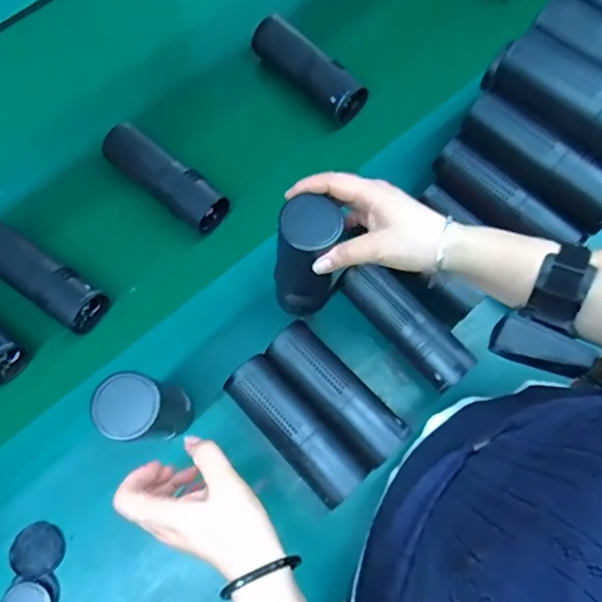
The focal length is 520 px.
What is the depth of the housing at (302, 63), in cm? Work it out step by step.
Endpoints: (258, 25), (358, 112)
Physical span ≈ 17.1 cm
Span in pixels = √((358 − 258)² + (112 − 25)²) = 133 px
Distance from the camera = focal length × physical span / span in pixels = 520 × 17.1 / 133 = 66.9 cm
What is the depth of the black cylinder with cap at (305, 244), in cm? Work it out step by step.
Endpoints: (314, 194), (302, 316)
Physical span ≈ 11.6 cm
Span in pixels = √((314 − 302)² + (316 − 194)²) = 123 px
Distance from the camera = focal length × physical span / span in pixels = 520 × 11.6 / 123 = 49.0 cm
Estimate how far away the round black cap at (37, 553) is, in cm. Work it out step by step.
Endpoints: (37, 521), (37, 577)
Physical span ≈ 5.6 cm
Span in pixels = 577 − 521 = 56 px
Distance from the camera = focal length × physical span / span in pixels = 520 × 5.6 / 56 = 52.0 cm
